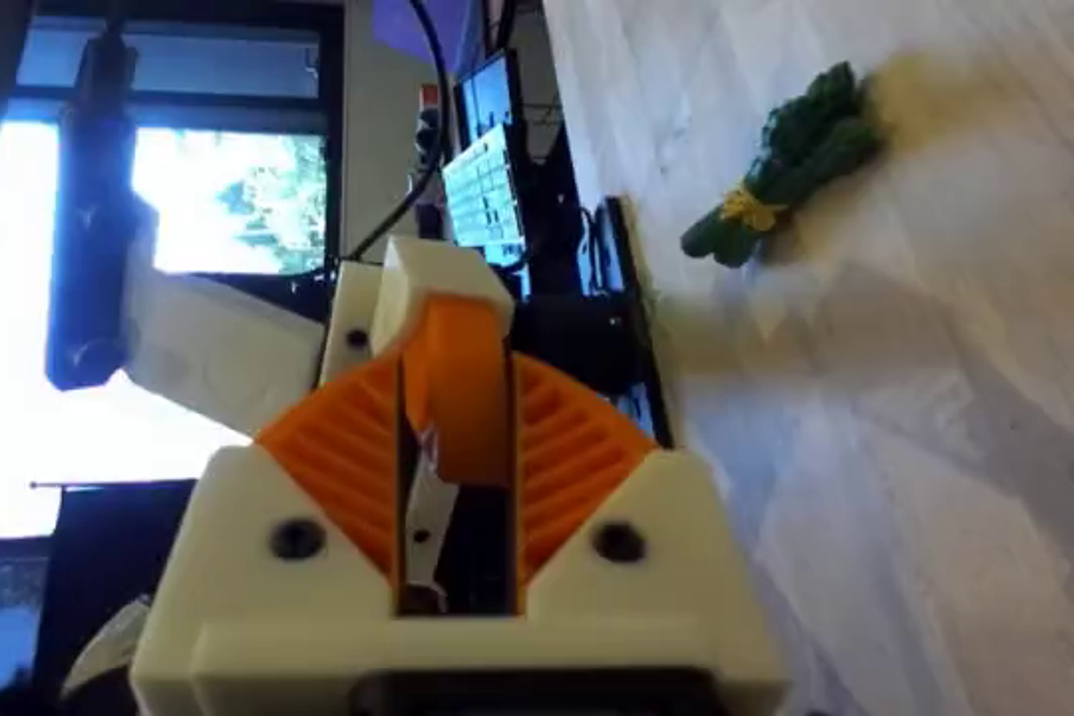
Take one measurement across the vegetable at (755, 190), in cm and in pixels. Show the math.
Actual size ≈ 9.3 cm
Opposite edges: (685, 251), (866, 96)
Size in pixels = √((866 - 685)² + (251 - 96)²) = 238 px
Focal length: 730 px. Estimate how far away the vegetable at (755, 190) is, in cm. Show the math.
Depth = focal length × actual size / size in pixels = 730 × 9.3 / 238 = 28.5 cm
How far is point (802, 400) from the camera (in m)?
0.291
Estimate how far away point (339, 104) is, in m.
3.078
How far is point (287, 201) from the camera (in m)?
2.994
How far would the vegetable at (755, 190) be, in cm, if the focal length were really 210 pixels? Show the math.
Depth = focal length × actual size / size in pixels = 210 × 9.3 / 238 = 8.2 cm
